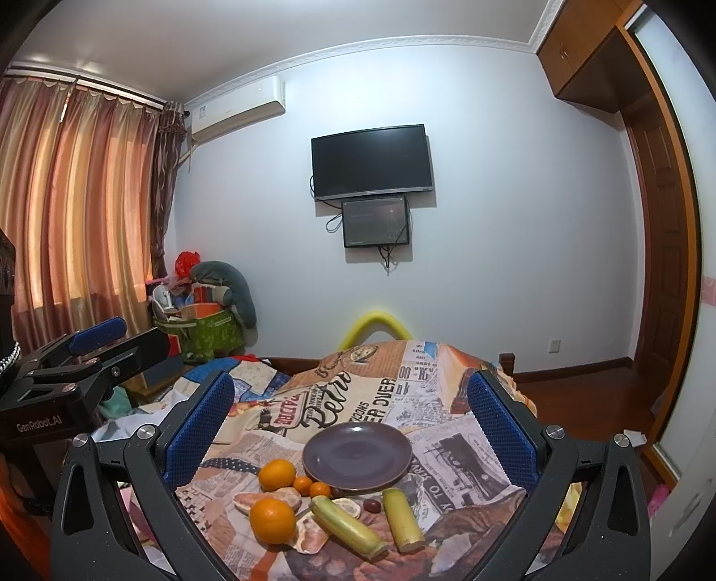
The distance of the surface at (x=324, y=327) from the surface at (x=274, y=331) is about 0.39 m.
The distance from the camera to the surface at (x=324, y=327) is 1.86 m.
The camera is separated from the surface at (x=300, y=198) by 1.74 m.
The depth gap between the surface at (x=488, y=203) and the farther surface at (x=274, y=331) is 0.48 m.
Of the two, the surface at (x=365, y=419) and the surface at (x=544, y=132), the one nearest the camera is the surface at (x=365, y=419).
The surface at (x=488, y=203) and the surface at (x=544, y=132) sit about 0.73 m from each other.
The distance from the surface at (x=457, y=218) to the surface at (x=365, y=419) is 1.36 m.
